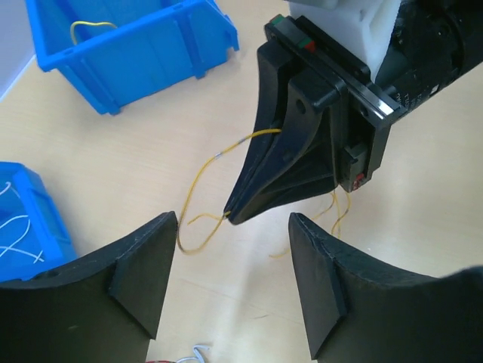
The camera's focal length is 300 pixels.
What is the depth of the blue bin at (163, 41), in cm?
36.8
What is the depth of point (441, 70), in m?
0.151
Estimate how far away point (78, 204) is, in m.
0.374
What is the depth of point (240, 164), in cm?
37.5
